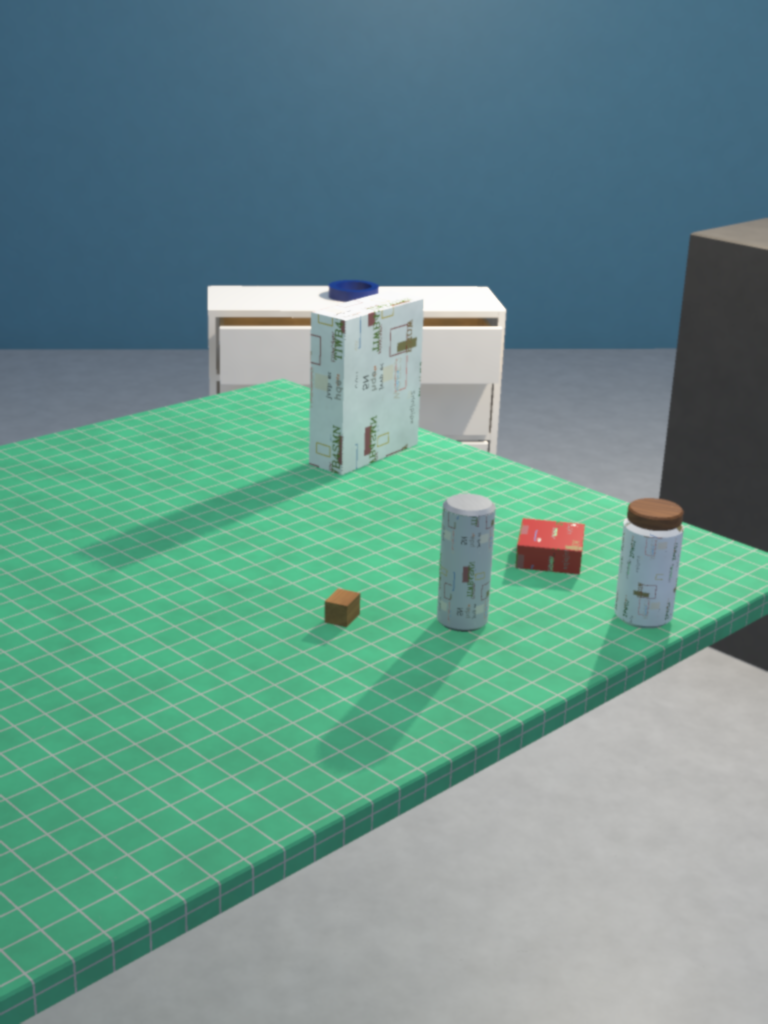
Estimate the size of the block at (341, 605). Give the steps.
True size ≈ 3.8 cm
Edges: (338, 625), (345, 590)
Size in pixels = √((345 − 338)² + (625 − 590)²) = 36 px
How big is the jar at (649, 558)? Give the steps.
True size ≈ 13.3 cm
Edges: (641, 627), (657, 499)
Size in pixels = √((657 − 641)² + (627 − 499)²) = 129 px
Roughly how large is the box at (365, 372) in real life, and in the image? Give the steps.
True size ≈ 22.1 cm
Edges: (363, 465), (367, 297)
Size in pixels = √((367 − 363)² + (465 − 297)²) = 168 px
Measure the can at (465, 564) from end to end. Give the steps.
True size ≈ 14.0 cm
Edges: (462, 631), (469, 494)
Size in pixels = √((469 − 462)² + (631 − 494)²) = 137 px
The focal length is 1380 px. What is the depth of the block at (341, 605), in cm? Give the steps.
Depth = focal length × true size / size in pixels = 1380 × 3.8 / 36 = 145.7 cm
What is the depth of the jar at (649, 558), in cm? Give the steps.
Depth = focal length × true size / size in pixels = 1380 × 13.3 / 129 = 142.3 cm
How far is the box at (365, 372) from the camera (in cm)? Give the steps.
Depth = focal length × true size / size in pixels = 1380 × 22.1 / 168 = 181.5 cm
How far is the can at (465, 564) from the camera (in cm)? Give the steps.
Depth = focal length × true size / size in pixels = 1380 × 14.0 / 137 = 141.0 cm
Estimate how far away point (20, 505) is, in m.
1.68
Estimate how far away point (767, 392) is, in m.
2.73
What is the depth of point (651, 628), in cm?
143.0
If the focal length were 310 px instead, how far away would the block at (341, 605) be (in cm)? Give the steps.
Depth = focal length × true size / size in pixels = 310 × 3.8 / 36 = 32.7 cm
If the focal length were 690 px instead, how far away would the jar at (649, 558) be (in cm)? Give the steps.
Depth = focal length × true size / size in pixels = 690 × 13.3 / 129 = 71.1 cm
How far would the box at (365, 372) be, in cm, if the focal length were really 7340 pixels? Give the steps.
Depth = focal length × true size / size in pixels = 7340 × 22.1 / 168 = 965.6 cm
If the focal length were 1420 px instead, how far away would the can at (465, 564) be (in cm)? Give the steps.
Depth = focal length × true size / size in pixels = 1420 × 14.0 / 137 = 145.1 cm
